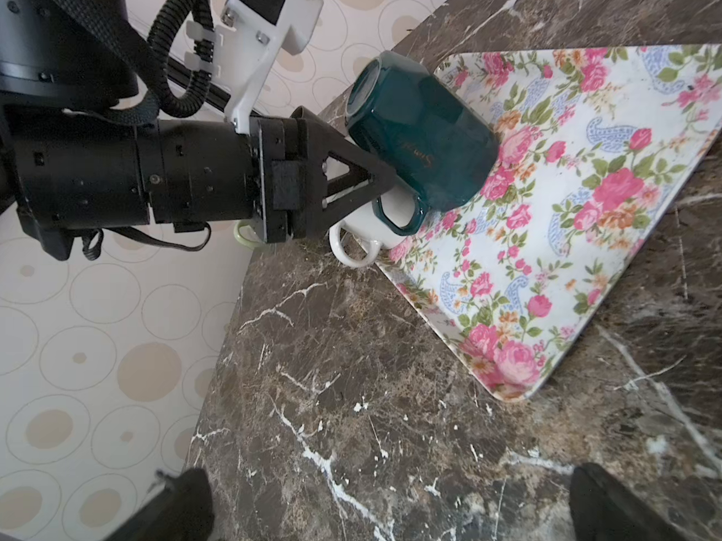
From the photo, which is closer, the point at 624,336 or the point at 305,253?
the point at 624,336

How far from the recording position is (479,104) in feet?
1.13

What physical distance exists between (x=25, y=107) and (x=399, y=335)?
0.885 feet

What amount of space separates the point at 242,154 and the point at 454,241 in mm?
175

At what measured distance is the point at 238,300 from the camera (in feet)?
2.56

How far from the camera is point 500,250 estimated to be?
264 mm

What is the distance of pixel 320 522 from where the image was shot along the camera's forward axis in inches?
13.21

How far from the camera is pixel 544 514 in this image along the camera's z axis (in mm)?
187

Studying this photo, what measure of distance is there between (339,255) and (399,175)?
94 mm

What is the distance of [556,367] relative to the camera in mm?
196

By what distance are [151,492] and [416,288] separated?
704mm

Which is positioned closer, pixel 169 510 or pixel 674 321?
pixel 169 510

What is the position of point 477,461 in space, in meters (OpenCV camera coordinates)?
(0.074, 0.113, 0.228)

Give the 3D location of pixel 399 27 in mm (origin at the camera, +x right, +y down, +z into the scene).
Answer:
(62, -359, 583)

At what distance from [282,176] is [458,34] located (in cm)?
33.8

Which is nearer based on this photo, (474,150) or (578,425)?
(578,425)

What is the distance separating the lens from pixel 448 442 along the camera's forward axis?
0.826ft

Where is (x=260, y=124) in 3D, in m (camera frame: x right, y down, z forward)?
(-0.053, -0.073, 0.203)

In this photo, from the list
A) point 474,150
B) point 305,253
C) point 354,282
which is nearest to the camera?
point 474,150

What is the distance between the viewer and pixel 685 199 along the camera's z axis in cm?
18.0

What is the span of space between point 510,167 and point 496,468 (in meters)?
0.20

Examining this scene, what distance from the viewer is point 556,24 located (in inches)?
11.83

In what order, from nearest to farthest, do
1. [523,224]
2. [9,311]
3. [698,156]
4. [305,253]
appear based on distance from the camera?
[698,156]
[523,224]
[305,253]
[9,311]
